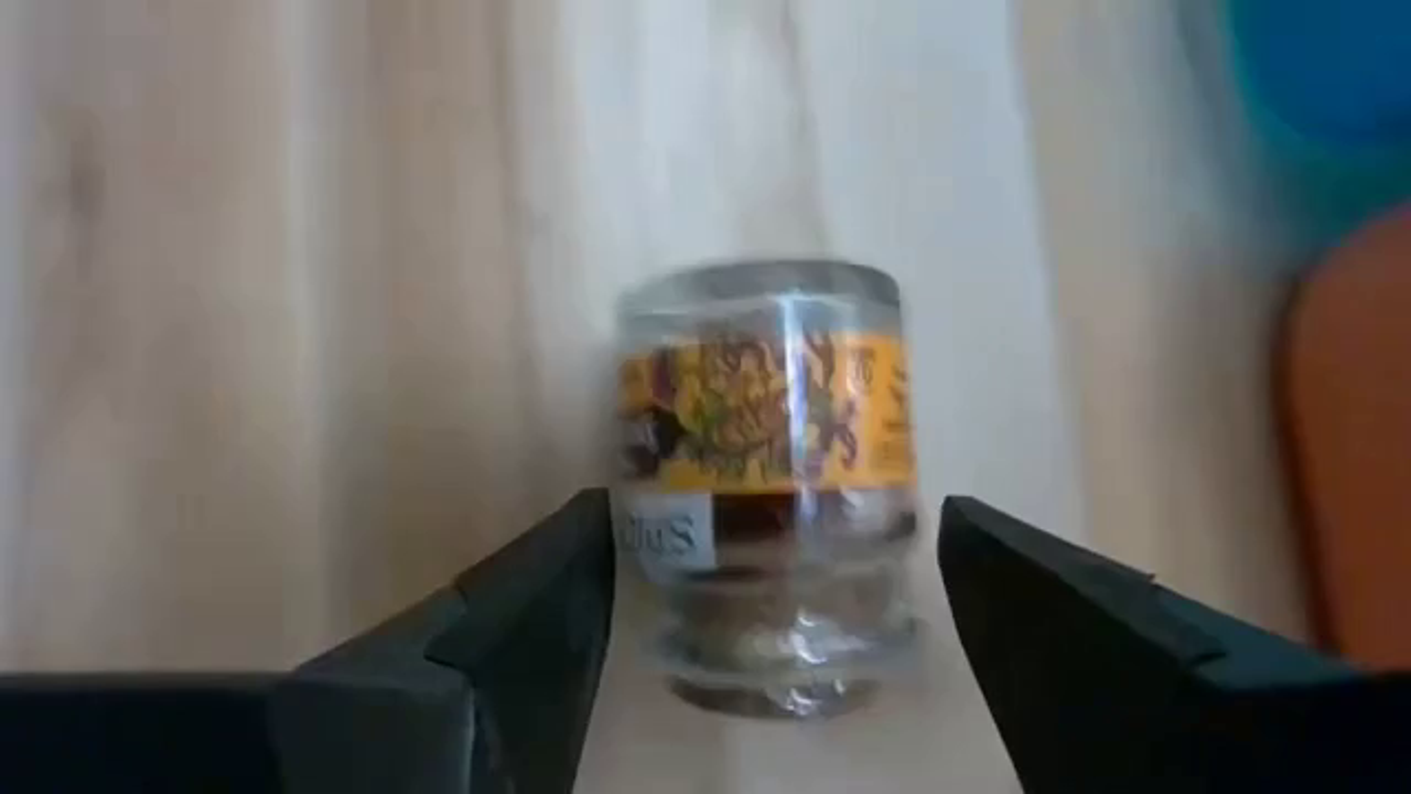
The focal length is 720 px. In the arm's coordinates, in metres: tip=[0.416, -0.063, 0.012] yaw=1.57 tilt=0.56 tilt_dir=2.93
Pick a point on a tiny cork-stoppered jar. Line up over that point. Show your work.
Tiny cork-stoppered jar: pixel (766, 477)
Spot straight below the gripper: (781, 522)
Gap right in the picture: about -0.006 m
Gap up in the picture: about 0.006 m
Picture right, in the arm's axes = (cos(yaw), sin(yaw)) = (cos(1.57), sin(1.57)) = (0.001, 1.000)
Picture up, in the arm's axes = (-sin(yaw), cos(yaw)) = (-1.000, 0.001)
Move = gap right * picture right + gap up * picture up = -0.006 * (0.001, 1.000) + 0.006 * (-1.000, 0.001) = (-0.006, -0.006) m
Goal = tip + move = (0.416, -0.063) + (-0.006, -0.006) = (0.410, -0.069) m
Length of the move = sqrt((-0.006)^2 + (-0.006)^2) = 0.008 m
Already lined up (within 0.02 m)? 0.008 < 0.02, so yes
